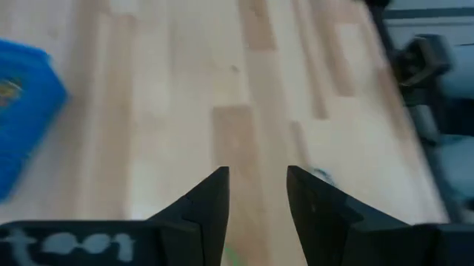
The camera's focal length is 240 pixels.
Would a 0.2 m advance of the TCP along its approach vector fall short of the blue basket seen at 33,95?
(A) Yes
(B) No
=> (B)
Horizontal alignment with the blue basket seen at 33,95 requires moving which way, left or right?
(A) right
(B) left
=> (B)
